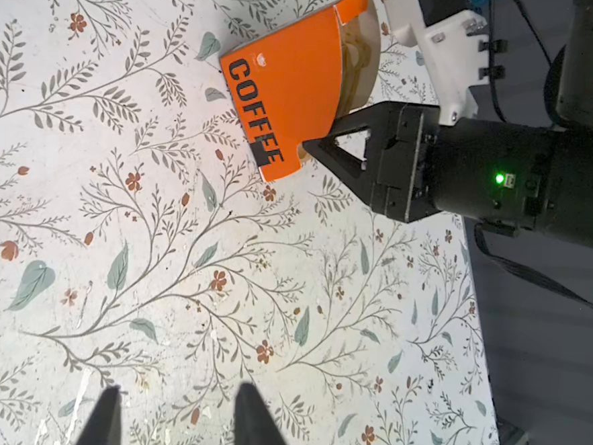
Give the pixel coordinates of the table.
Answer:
[160,140]

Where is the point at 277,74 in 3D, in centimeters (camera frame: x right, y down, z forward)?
(-1.6, -10.8, 35.0)

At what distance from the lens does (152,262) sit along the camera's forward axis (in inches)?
12.86

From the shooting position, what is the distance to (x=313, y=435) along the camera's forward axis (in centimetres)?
45.3

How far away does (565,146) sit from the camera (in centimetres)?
27.8

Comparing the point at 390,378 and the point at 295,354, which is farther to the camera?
the point at 390,378

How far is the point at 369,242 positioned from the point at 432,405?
197 mm

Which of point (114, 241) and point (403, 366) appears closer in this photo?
point (114, 241)

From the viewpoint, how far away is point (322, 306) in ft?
1.535

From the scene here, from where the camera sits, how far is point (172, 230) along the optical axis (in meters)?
0.341

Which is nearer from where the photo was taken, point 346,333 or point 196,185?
point 196,185

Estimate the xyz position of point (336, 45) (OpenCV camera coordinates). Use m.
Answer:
(0.025, -0.114, 0.314)

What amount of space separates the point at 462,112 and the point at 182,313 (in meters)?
0.231

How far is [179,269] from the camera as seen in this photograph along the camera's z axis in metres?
0.346

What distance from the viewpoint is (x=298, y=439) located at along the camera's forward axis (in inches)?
17.23

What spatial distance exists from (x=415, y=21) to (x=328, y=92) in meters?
0.069

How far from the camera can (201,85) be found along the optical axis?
1.188 ft

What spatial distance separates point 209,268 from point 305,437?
0.176 meters
